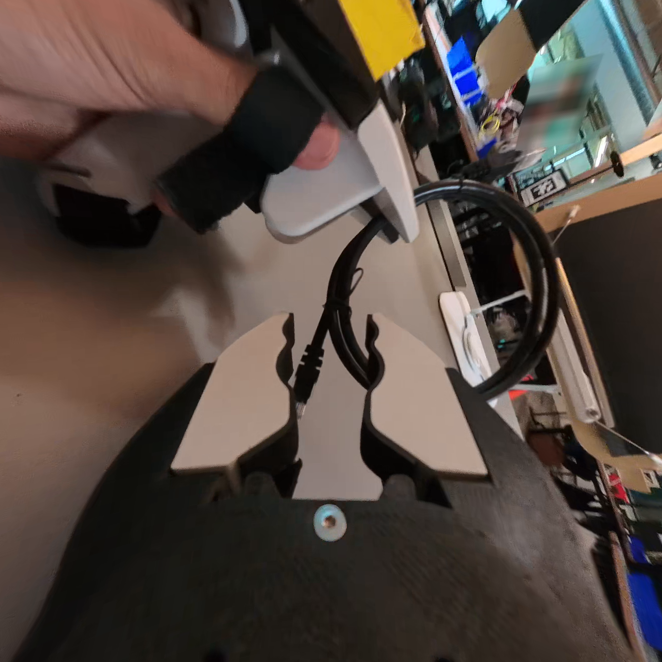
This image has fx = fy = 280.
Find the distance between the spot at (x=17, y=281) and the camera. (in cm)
10.9 centimeters

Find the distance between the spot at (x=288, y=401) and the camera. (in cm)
8.0 centimeters

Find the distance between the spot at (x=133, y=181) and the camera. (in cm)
10.8 centimeters

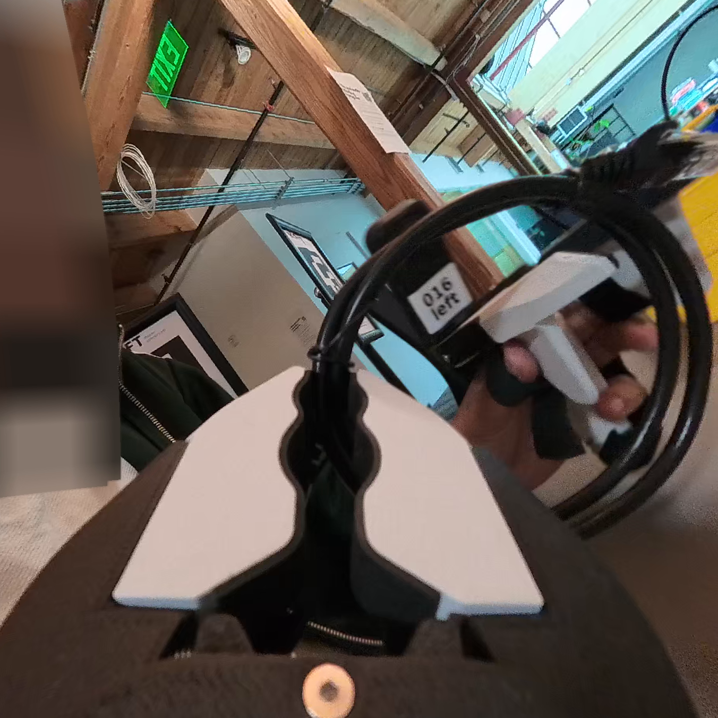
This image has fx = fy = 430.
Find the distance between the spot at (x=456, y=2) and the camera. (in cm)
525.5 centimeters

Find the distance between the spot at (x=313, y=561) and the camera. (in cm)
34.9 centimeters

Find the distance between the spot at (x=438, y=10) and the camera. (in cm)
517.9 centimeters

